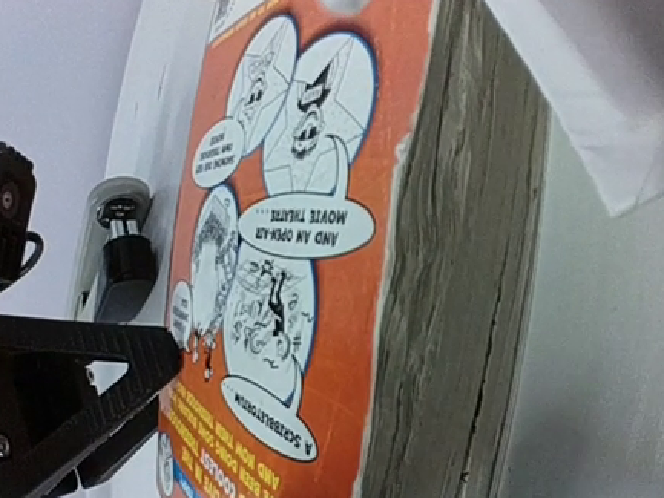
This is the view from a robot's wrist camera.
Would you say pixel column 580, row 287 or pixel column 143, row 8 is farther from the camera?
Pixel column 143, row 8 is the farther one.
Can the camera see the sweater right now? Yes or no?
no
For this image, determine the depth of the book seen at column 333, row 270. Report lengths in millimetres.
It's 93 millimetres away.
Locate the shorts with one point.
This photo doesn't show any shorts.
